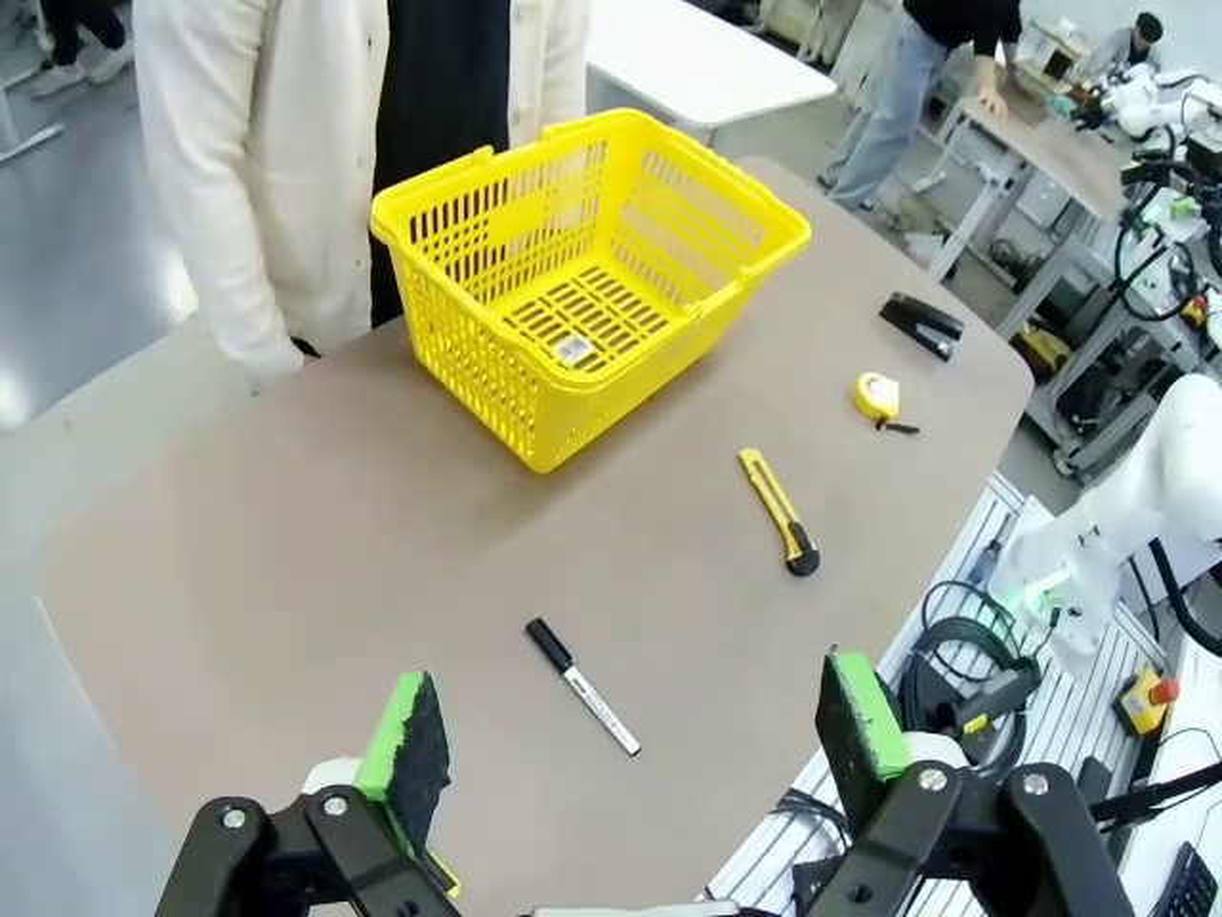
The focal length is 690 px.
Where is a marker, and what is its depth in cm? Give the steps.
Position in the image: (537, 629)
Edges: (531, 623), (639, 752)
Size in the image = √((639 − 531)² + (752 − 623)²) = 168 px
Physical size ≈ 13.7 cm
Distance = focal length × physical size / size in the image = 690 × 13.7 / 168 = 56.3 cm
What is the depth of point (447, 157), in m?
0.646
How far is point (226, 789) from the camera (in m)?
0.429
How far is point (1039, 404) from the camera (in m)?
2.174
